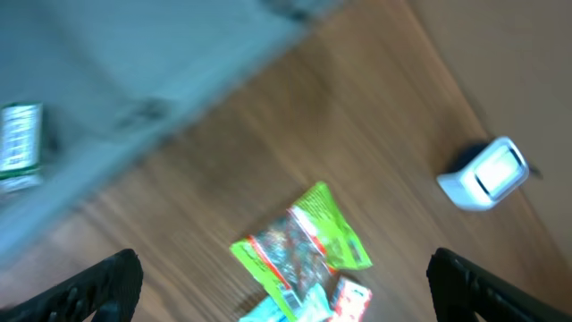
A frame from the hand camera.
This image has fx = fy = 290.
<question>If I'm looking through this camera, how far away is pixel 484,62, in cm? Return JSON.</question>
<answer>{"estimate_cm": 51}</answer>
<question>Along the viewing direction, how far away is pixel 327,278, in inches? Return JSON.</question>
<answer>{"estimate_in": 19}</answer>
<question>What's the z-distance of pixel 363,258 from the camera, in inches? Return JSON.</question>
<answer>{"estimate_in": 17}</answer>
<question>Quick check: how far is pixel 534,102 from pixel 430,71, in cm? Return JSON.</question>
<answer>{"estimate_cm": 18}</answer>
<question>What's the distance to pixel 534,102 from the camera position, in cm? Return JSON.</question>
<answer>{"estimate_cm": 50}</answer>
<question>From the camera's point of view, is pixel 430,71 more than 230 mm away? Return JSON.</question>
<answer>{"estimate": true}</answer>
